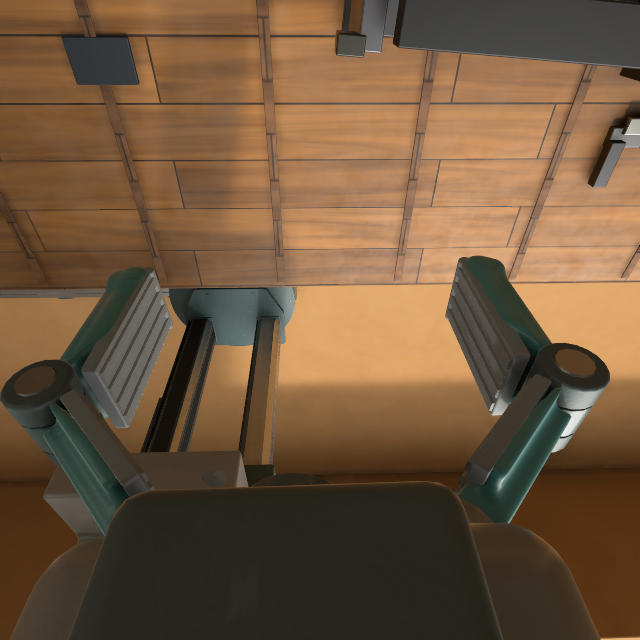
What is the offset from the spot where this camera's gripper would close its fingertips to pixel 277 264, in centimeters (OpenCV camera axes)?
(-7.5, -9.4, 61.5)

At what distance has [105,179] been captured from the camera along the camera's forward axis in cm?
64.5

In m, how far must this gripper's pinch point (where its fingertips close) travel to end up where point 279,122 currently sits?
0.545

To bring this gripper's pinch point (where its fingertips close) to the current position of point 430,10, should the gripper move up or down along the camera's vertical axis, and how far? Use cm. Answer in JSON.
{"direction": "up", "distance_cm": 27.1}

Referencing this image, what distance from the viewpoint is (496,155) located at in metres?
0.638

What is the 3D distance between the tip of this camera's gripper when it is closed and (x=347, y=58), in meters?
0.540

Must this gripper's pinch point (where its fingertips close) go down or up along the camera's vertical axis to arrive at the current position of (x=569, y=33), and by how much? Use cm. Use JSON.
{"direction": "up", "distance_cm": 26.0}

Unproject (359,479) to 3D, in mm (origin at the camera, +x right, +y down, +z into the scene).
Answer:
(257, 1038, 2620)

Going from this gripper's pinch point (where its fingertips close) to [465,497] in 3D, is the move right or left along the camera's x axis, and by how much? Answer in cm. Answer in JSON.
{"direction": "right", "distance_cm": 3.2}

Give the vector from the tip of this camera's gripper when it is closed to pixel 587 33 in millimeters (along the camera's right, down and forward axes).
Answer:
(256, -260, 244)

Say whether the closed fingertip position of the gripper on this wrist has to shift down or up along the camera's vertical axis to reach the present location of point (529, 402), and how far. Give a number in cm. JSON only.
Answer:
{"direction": "down", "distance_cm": 2.7}

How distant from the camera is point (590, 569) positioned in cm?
222.5

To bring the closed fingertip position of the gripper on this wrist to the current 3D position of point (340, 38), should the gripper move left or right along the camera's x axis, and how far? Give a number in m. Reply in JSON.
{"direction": "right", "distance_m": 0.025}

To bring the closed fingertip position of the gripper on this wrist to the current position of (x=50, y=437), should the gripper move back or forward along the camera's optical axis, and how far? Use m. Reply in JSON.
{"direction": "back", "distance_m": 0.047}

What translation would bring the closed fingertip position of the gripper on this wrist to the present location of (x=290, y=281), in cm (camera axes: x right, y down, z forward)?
(-5.3, -6.5, 64.6)

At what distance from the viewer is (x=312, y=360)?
195.3 cm

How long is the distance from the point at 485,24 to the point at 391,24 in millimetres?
182

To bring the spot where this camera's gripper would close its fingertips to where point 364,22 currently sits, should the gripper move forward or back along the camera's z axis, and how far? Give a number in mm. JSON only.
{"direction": "forward", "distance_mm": 268}

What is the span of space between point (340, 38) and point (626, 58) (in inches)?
11.07
